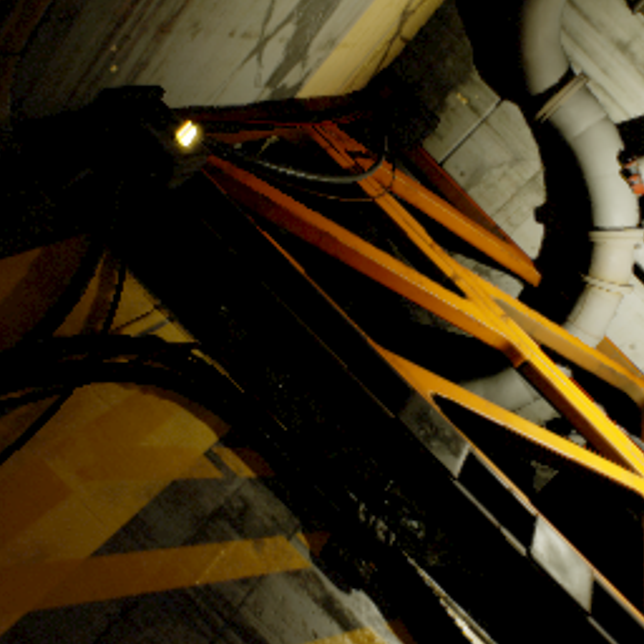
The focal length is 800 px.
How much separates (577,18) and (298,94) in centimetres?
316

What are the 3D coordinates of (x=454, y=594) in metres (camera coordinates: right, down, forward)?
(1.12, 2.30, 6.70)

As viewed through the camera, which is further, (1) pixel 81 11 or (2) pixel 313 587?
(1) pixel 81 11

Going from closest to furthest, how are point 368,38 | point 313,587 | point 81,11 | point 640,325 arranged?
point 313,587 → point 81,11 → point 368,38 → point 640,325

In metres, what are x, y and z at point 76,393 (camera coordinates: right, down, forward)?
(-0.89, 0.26, 2.99)

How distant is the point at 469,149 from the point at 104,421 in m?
6.73

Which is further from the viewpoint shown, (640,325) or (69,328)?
(640,325)

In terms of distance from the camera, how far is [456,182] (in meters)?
9.00

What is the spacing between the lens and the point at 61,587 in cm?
242

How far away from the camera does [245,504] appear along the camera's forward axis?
3.17m

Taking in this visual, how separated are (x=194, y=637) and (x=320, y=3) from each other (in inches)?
181

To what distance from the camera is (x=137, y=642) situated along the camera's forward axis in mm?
2455

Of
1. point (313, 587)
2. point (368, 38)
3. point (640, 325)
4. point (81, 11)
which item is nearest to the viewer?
point (313, 587)

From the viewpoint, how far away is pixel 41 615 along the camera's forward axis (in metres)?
2.32

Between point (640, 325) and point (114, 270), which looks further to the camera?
point (640, 325)

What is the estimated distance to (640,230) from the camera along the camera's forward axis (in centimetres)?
784

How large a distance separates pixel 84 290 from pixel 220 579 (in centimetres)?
128

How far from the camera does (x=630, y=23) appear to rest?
7.93 metres

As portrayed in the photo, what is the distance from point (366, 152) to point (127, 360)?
185 inches

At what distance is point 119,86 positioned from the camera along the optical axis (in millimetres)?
4457

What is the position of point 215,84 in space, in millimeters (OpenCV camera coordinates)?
(-710, -1596, 5469)

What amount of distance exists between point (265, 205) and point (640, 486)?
373 centimetres

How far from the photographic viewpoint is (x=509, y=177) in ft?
28.8
